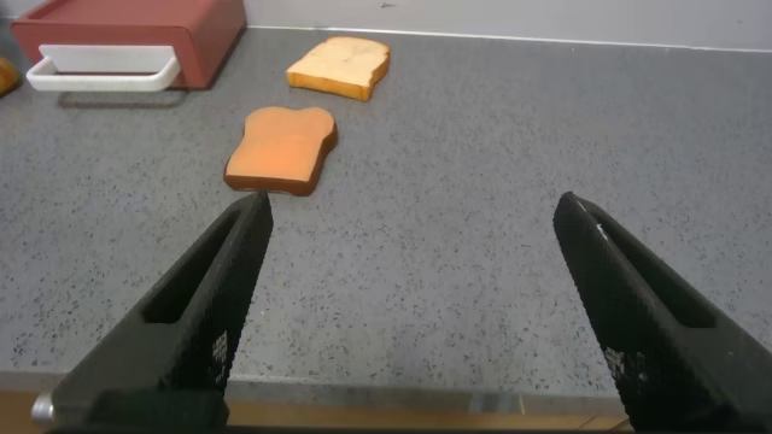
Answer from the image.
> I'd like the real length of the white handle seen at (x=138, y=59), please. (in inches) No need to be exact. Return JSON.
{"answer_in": 6}
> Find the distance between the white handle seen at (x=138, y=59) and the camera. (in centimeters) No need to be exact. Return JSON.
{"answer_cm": 47}
